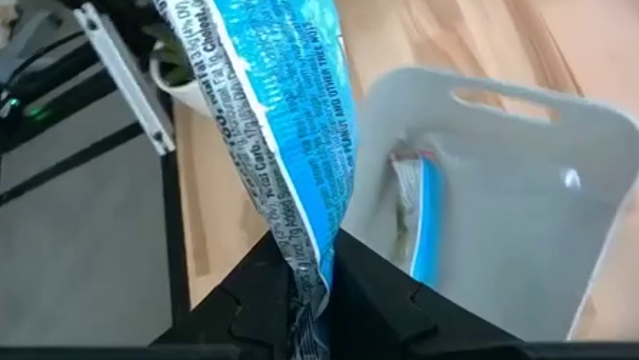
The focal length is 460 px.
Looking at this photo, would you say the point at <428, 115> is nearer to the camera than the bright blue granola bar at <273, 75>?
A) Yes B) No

B)

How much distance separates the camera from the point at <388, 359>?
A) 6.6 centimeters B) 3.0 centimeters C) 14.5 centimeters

A)

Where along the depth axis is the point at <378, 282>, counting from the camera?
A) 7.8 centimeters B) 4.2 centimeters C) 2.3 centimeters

A)

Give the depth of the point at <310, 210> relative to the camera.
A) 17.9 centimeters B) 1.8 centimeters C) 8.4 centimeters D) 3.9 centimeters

C)

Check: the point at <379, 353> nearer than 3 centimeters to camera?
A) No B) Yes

A)

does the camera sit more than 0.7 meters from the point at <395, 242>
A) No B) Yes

A)

